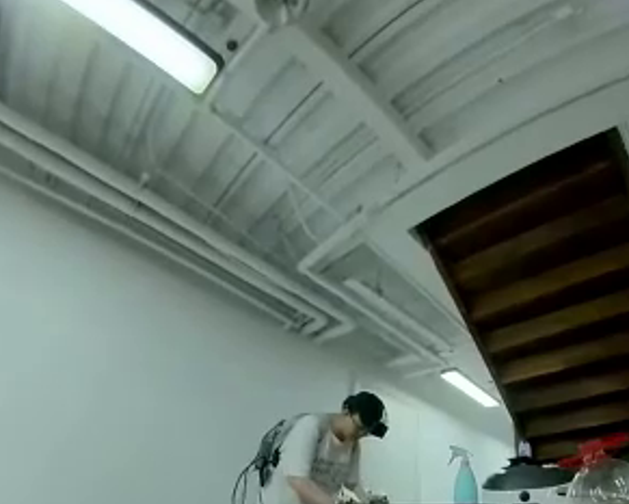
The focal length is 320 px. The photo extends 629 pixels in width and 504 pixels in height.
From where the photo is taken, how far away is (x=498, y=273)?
1866mm

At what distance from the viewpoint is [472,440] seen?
3618mm

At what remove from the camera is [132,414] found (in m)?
1.74

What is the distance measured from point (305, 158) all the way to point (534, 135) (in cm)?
125.4

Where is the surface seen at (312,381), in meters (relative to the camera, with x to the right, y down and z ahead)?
(-0.052, 1.063, 2.623)

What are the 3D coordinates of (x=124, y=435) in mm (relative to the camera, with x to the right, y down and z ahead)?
(-1153, 933, 1640)

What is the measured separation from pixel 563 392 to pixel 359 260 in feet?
5.93

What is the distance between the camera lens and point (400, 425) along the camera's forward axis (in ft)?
9.85

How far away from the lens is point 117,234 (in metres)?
2.27

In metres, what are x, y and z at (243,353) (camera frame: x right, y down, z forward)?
(-0.547, 0.716, 2.389)

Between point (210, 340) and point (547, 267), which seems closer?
point (547, 267)

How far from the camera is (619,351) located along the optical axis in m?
1.40

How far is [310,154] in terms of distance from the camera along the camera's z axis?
80.87 inches

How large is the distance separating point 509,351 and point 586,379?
0.63 m

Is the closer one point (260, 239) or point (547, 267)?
point (547, 267)

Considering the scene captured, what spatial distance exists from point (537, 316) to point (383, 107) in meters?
1.58

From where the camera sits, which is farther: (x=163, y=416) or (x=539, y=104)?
(x=163, y=416)

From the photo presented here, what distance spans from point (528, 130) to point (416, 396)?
303.7 cm

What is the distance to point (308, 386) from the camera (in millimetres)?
2579

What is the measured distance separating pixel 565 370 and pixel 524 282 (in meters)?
0.69

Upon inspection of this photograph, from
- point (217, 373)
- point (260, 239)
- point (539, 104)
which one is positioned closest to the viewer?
point (539, 104)

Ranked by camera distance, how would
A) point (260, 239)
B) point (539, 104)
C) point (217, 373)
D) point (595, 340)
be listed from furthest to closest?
point (260, 239) → point (217, 373) → point (595, 340) → point (539, 104)

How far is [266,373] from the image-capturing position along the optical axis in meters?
2.42
